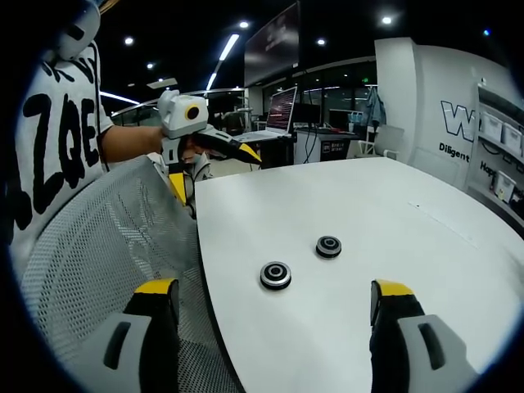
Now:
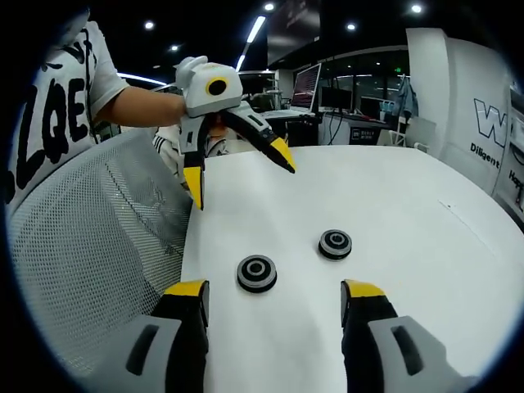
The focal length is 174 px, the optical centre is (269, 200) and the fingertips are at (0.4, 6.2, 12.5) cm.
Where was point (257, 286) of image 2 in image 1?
[278, 284]
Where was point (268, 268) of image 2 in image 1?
[285, 270]
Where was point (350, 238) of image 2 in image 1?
[339, 241]
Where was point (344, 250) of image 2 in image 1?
[336, 250]
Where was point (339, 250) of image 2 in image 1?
[332, 250]
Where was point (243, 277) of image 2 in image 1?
[266, 279]
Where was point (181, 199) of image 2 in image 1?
[188, 223]
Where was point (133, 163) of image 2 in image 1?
[147, 188]
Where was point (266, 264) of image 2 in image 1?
[283, 268]
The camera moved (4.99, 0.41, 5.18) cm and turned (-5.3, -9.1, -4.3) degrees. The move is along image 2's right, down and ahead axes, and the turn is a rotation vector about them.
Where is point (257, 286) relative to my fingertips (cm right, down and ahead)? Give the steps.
Match in image 1: (278, 284)
Lens distortion: small
Corrected for the turn = (278, 284) rotated by (5.3, 9.1, 4.3) degrees = (300, 268)
Parallax in x = 300 - 257 = 43 px
Pixels from centre = 300 - 269 = 31 px
Depth = (focal length × move right - pixels from centre × move ahead) / parallax = (174 × 4.99 - 31 × 5.18) / 43 = (868.26 - 160.58) / 43 = 707.68 / 43 = 16.5 cm
Right of the camera ≈ -1.2 cm
Down from the camera ≈ 8.9 cm
From the fingertips = (right, down, depth) - fingertips = (-1.2, 8.9, 16.5) - (0.4, 6.2, 12.5) = (-1.6, 2.7, 4.0) cm
Would closing now pinch that exact spot? no
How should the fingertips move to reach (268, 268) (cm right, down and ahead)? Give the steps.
Match in image 1: (285, 270)
Lens distortion: small
Corrected for the turn = (285, 270) rotated by (5.3, 9.1, 4.3) degrees = (308, 255)
Parallax in x = 308 - 268 = 40 px
Pixels from centre = 308 - 269 = 39 px
Depth = (focal length × move right - pixels from centre × move ahead) / parallax = (174 × 4.99 - 39 × 5.18) / 40 = (868.26 - 202.02) / 40 = 666.24 / 40 = 16.7 cm
Right of the camera ≈ 0.0 cm
Down from the camera ≈ 6.8 cm
From the fingertips = (right, down, depth) - fingertips = (0.0, 6.8, 16.7) - (0.4, 6.2, 12.5) = (-0.4, 0.6, 4.2) cm
Would closing now pinch that exact spot? no
